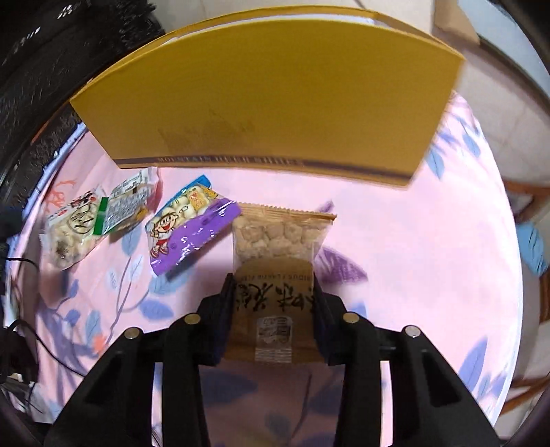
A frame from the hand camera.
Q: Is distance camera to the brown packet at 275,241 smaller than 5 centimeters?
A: No
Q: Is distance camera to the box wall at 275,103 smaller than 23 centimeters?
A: Yes
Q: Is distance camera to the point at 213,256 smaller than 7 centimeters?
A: No
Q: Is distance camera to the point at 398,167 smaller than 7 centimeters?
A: No
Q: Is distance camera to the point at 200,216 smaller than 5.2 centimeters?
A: No
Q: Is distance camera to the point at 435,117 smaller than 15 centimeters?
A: Yes
